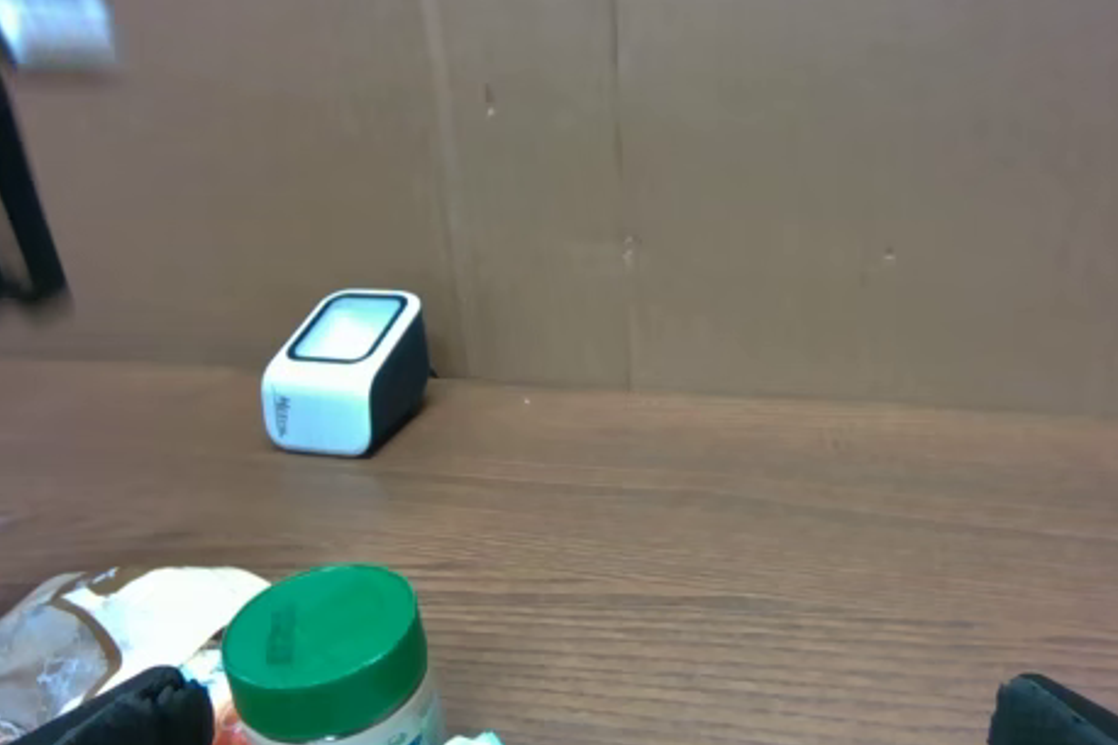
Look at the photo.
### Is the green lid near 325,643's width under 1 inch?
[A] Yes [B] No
[B] No

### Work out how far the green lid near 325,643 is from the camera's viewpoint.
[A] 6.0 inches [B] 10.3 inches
[B] 10.3 inches

